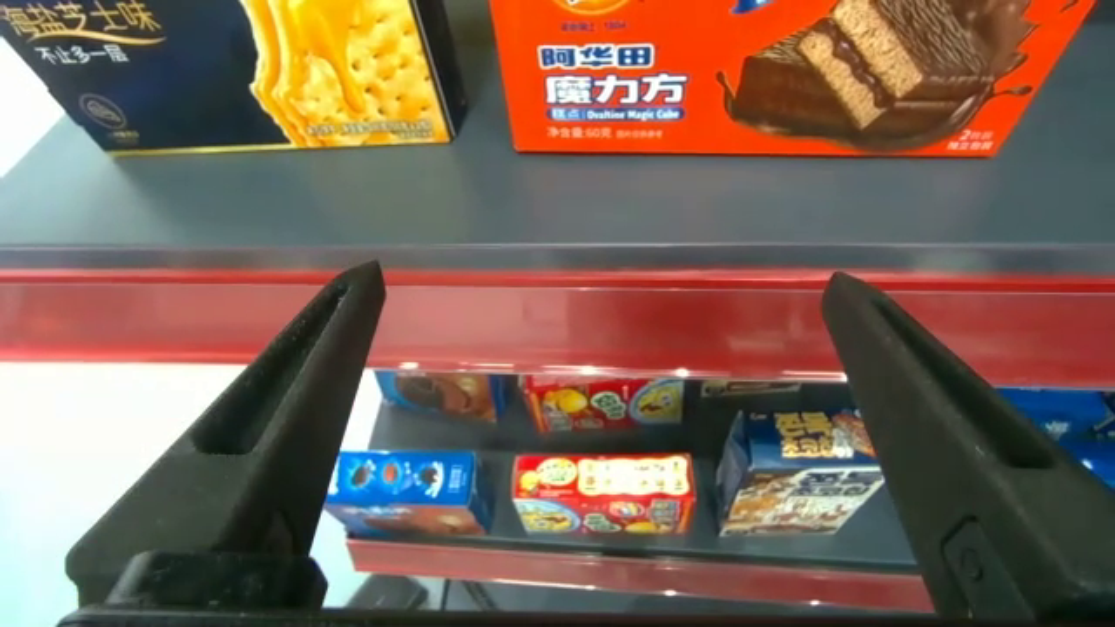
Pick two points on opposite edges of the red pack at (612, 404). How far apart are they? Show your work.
Actual size ≈ 14.7 cm
Edge pixels: (528, 404), (682, 404)
Apparent size = 682 − 528 = 154 px
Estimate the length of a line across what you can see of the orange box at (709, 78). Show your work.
Actual size ≈ 18.3 cm
Edge pixels: (504, 78), (1044, 78)
Apparent size = 1044 − 504 = 540 px
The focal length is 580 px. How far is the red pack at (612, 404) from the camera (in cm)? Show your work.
Distance = focal length × actual size / apparent size = 580 × 14.7 / 154 = 55.4 cm
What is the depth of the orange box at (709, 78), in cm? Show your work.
Distance = focal length × actual size / apparent size = 580 × 18.3 / 540 = 19.7 cm
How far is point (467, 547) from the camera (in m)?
0.511
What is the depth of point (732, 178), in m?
0.217
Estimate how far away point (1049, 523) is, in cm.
7.1
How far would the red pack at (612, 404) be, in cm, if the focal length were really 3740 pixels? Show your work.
Distance = focal length × actual size / apparent size = 3740 × 14.7 / 154 = 357.0 cm
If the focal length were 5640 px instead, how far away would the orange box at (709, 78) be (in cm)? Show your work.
Distance = focal length × actual size / apparent size = 5640 × 18.3 / 540 = 191.1 cm
